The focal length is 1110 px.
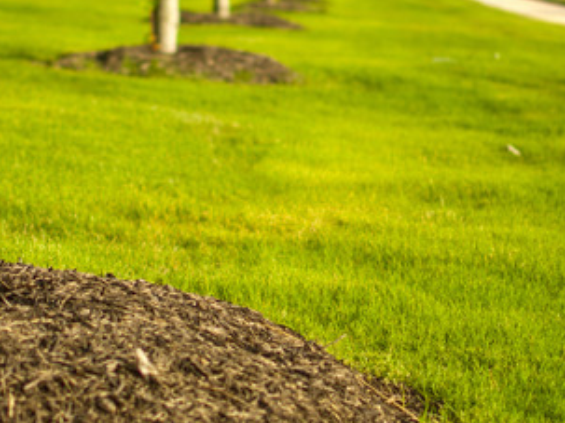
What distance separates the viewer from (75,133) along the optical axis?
784cm

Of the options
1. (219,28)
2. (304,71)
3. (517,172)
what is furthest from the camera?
(219,28)

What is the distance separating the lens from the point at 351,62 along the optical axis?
14100mm

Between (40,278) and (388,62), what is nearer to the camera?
(40,278)

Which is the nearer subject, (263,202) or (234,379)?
(234,379)

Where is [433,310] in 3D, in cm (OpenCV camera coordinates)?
(63, 41, 475)

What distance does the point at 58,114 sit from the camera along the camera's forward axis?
28.0 ft

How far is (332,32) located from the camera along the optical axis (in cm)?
1980

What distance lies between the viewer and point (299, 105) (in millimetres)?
10357

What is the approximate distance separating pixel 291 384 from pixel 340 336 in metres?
0.86

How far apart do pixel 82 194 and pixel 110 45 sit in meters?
8.48

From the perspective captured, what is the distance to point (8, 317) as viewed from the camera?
11.0 feet

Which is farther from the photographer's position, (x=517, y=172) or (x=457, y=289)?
(x=517, y=172)

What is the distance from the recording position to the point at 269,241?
18.6 ft

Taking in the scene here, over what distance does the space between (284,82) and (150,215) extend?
5923mm

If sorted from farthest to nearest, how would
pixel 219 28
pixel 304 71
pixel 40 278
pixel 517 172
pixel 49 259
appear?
pixel 219 28, pixel 304 71, pixel 517 172, pixel 49 259, pixel 40 278

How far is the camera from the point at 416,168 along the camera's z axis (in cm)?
785

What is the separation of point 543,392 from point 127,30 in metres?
14.0

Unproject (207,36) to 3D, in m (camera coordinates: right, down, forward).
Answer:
(-1.17, -2.75, 17.18)

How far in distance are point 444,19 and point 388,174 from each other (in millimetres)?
19431

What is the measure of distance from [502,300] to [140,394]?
7.78ft

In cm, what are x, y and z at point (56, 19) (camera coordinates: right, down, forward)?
(-370, -315, 1776)

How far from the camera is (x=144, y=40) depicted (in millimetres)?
15572
